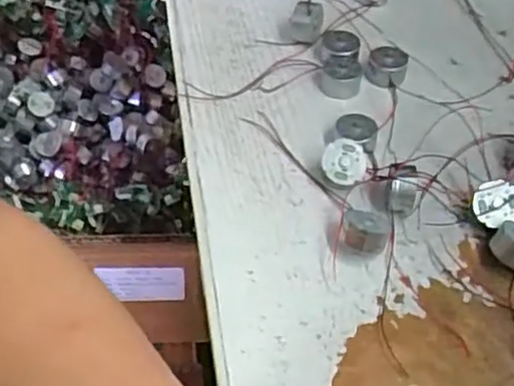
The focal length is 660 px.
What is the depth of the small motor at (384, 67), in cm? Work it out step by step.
Edge pixels: (364, 67), (407, 67)
True span ≈ 2.6 cm
Apparent span = 407 - 364 = 43 px
Distance from the camera = focal length × true span / apparent span = 660 × 2.6 / 43 = 39.9 cm
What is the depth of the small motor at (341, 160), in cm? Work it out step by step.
Edge pixels: (344, 137), (344, 188)
True span ≈ 2.7 cm
Apparent span = 188 - 137 = 51 px
Distance from the camera = focal length × true span / apparent span = 660 × 2.7 / 51 = 34.9 cm
